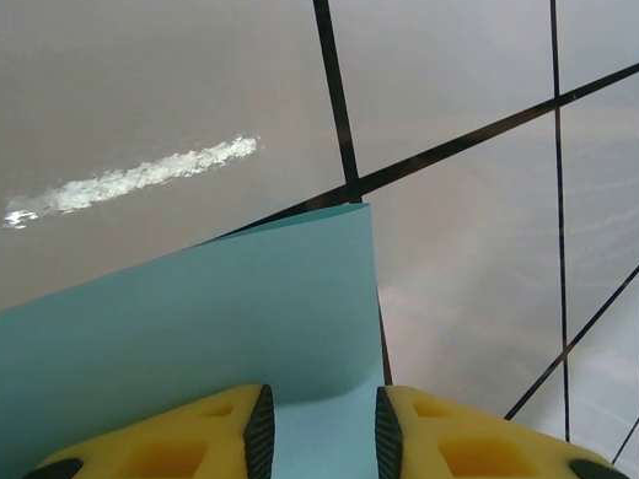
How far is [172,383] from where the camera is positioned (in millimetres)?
82

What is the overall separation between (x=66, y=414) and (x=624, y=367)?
0.886 feet

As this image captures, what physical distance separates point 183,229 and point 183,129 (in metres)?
0.02

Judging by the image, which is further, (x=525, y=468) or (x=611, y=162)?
(x=611, y=162)

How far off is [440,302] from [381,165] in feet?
0.15

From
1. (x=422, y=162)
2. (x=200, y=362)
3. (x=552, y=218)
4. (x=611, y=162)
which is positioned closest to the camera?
(x=200, y=362)

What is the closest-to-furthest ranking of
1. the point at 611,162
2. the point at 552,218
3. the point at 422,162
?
the point at 422,162
the point at 552,218
the point at 611,162

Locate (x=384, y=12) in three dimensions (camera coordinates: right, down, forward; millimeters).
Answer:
(14, -49, 104)

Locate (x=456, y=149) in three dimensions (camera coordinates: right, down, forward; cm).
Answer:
(3.6, -2.4, 12.9)

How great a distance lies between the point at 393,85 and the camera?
0.11 m

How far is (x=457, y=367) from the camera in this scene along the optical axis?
0.14 m

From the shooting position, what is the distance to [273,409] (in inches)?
3.80

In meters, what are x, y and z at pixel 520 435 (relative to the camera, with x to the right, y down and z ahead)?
(0.029, 0.028, 0.070)

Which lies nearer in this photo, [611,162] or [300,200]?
[300,200]

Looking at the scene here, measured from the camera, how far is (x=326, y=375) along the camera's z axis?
0.348ft

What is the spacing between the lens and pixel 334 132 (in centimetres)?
10.0

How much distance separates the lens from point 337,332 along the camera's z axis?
0.11 m

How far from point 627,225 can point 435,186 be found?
0.15 m

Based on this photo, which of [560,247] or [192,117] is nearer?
[192,117]

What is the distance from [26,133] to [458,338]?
0.12m

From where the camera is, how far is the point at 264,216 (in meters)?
0.09

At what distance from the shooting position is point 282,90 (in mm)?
90
